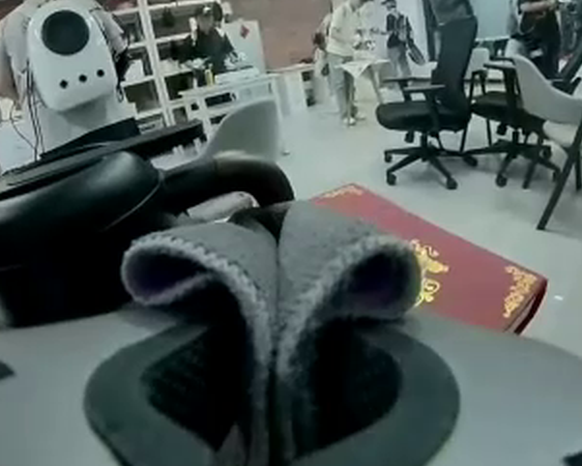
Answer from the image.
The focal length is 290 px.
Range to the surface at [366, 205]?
38.0 centimeters
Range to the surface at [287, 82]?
397.3 centimeters
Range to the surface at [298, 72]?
402.6 centimeters
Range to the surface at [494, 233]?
127.4 centimeters
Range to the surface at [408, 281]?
8.1 centimeters
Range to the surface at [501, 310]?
20.9 centimeters
